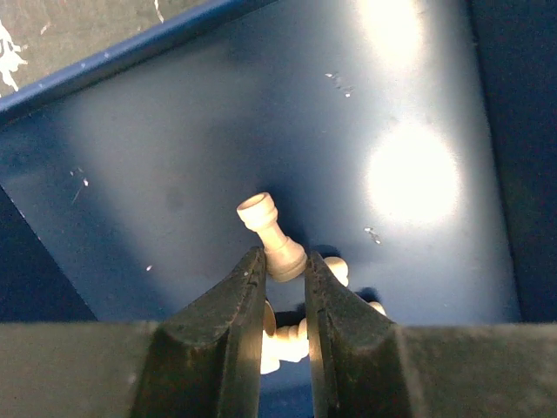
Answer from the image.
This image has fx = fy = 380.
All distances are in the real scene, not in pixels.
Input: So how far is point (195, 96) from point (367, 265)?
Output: About 0.093 m.
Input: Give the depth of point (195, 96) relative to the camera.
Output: About 0.133 m.
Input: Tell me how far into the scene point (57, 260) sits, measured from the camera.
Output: About 0.167 m.
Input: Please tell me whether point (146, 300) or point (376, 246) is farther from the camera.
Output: Point (146, 300).
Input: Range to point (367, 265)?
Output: About 0.154 m.
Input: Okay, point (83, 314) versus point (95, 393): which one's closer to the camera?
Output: Point (95, 393).
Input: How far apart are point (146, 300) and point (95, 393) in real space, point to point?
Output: About 0.152 m.
